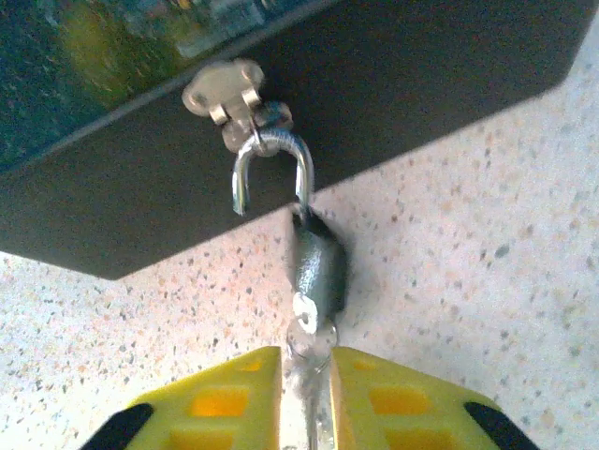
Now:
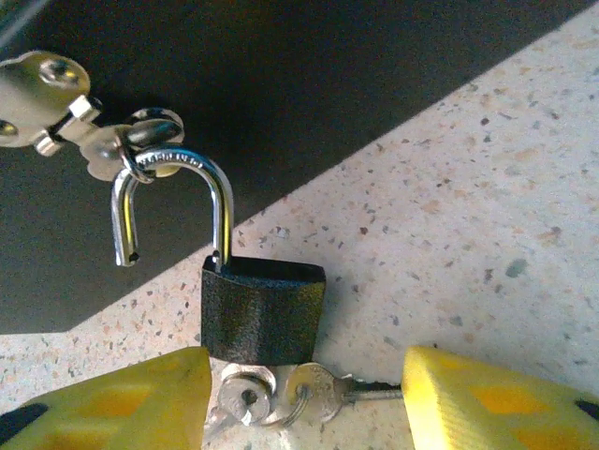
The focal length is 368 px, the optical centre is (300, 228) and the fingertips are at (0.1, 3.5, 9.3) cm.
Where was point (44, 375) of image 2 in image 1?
[94, 317]
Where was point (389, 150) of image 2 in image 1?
[417, 163]
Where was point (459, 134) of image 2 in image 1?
[468, 158]
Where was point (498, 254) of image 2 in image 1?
[489, 241]
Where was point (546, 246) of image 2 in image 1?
[522, 239]
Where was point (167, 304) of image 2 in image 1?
[222, 263]
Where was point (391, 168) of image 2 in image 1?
[418, 176]
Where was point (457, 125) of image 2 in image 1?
[467, 152]
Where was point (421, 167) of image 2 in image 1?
[440, 178]
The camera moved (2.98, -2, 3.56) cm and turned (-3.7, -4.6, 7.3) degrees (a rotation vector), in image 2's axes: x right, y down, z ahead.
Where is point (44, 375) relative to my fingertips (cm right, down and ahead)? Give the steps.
Match in image 1: (94, 317)
Lens distortion: small
With the camera's turn undone = (94, 317) rotated by (3.7, 4.6, -7.3) degrees = (144, 311)
Shift in x = 144 - 44 = 100 px
Pixels from centre = 144 - 300 = -156 px
Depth = (focal length * move right - pixels from centre * move ahead) / shift = (368 * 2.98 - (-156) * 3.56) / 100 = (1096.64 - (-555.36)) / 100 = 1652 / 100 = 16.5 cm
Right of the camera: about -11.6 cm
Down from the camera: about 6.7 cm
Offset = (right, down, depth) - fingertips = (-11.6, 6.7, 16.5) - (0.1, 3.5, 9.3) = (-11.7, 3.2, 7.2) cm
Between the fingers? no
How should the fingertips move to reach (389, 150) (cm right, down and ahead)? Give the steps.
Match in image 1: (417, 163)
Lens distortion: small
With the camera's turn undone = (417, 163) rotated by (3.7, 4.6, -7.3) degrees = (441, 119)
Shift in x = 441 - 389 = 52 px
Pixels from centre = 441 - 300 = 141 px
Depth = (focal length * move right - pixels from centre * move ahead) / shift = (368 * 2.98 - 141 * 3.56) / 52 = (1096.64 - 501.96) / 52 = 594.68 / 52 = 11.4 cm
Right of the camera = (x - centre x) * depth / focal length = (389 - 300) * 11.4 / 368 = 2.8 cm
Down from the camera = (y - centre y) * depth / focal length = (150 - 228) * 11.4 / 368 = -2.4 cm
Offset = (right, down, depth) - fingertips = (2.8, -2.4, 11.4) - (0.1, 3.5, 9.3) = (2.7, -5.9, 2.1) cm
Between the fingers? no
